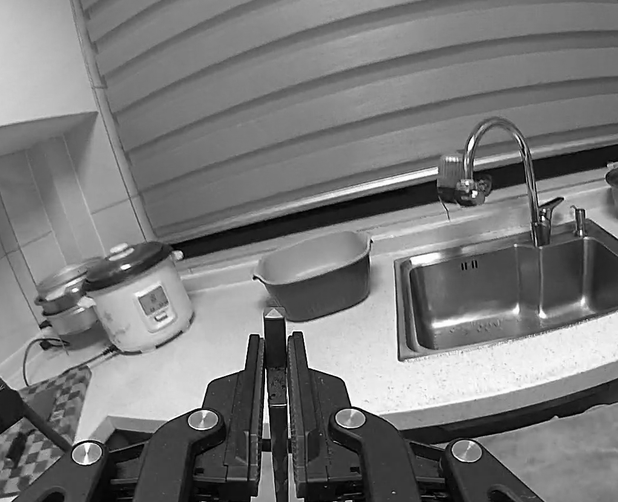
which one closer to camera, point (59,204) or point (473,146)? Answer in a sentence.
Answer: Point (473,146) is closer to the camera.
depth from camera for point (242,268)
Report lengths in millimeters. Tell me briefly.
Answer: Estimated at 1117 millimetres.
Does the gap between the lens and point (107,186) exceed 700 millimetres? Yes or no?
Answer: Yes.
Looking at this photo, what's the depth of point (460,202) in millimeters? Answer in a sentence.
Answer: Its depth is about 696 millimetres.
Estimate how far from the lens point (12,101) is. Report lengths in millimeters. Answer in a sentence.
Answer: It's about 678 millimetres away.
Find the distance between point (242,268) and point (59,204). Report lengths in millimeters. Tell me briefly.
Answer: About 662 millimetres.
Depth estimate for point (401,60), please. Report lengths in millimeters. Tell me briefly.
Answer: 872 millimetres, roughly.
